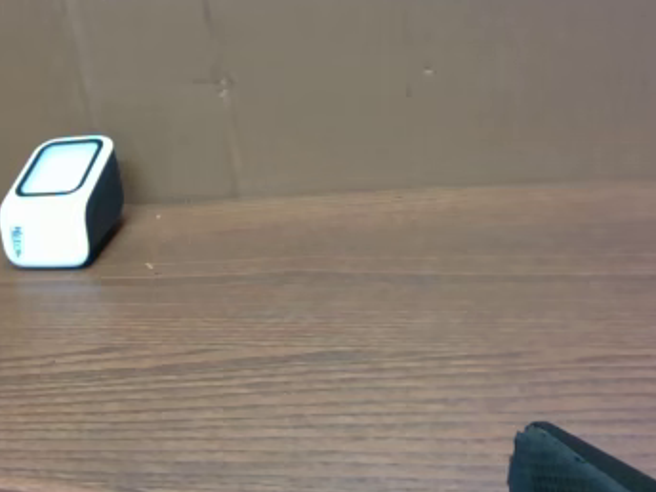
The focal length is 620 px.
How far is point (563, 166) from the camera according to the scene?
61.0 cm

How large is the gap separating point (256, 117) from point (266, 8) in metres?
0.10

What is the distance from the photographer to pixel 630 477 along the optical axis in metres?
0.08

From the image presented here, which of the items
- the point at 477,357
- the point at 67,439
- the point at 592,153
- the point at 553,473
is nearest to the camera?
the point at 553,473

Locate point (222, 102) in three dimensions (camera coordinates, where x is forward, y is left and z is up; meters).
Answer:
(0.607, 0.106, 0.144)

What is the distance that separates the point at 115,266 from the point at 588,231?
395 mm

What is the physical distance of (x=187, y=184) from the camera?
65.4 cm

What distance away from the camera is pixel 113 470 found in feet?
1.09

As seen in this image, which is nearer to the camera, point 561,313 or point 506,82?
point 561,313

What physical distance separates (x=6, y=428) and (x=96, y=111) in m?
0.37

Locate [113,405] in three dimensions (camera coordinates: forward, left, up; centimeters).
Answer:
(37.8, 13.6, -10.1)

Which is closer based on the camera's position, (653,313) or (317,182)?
(653,313)

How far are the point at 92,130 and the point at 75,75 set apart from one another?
61 millimetres

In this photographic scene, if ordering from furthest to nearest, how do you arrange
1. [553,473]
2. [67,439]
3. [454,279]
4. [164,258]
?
[164,258] > [454,279] > [67,439] > [553,473]

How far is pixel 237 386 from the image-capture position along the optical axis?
0.39 meters

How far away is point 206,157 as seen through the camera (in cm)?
63.7

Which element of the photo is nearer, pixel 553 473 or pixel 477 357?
pixel 553 473

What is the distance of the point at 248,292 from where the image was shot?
48.5cm

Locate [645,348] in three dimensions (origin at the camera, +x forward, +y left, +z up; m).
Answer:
(0.402, -0.182, -0.059)

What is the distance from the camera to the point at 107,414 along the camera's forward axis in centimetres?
36.9

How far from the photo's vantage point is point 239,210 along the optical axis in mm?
624

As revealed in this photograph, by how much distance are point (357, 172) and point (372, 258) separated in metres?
0.14

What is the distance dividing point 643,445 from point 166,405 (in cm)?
25.5
